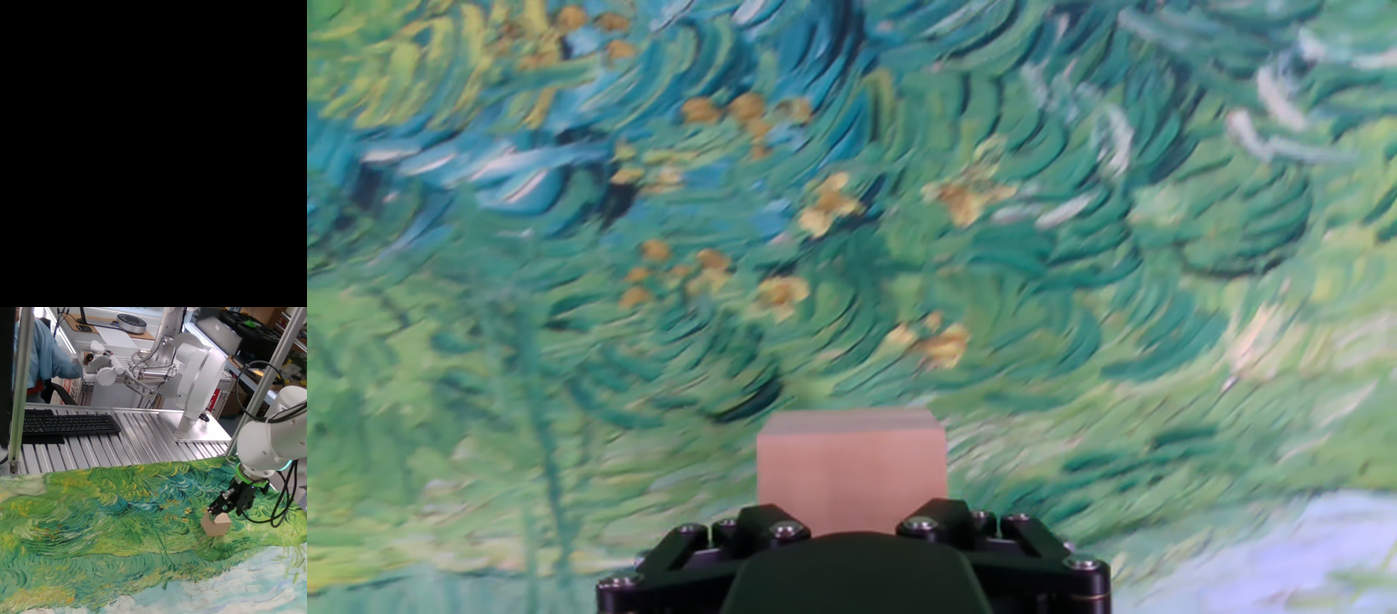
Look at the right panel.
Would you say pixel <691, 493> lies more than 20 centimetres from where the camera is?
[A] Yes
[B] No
A
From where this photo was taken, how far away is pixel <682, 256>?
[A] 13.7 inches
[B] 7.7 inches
A
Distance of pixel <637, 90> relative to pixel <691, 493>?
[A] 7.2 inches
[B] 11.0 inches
A
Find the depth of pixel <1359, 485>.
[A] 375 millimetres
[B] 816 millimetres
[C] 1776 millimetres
A
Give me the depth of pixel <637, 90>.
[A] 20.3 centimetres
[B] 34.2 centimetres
B
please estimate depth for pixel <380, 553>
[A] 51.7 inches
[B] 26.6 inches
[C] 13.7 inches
C
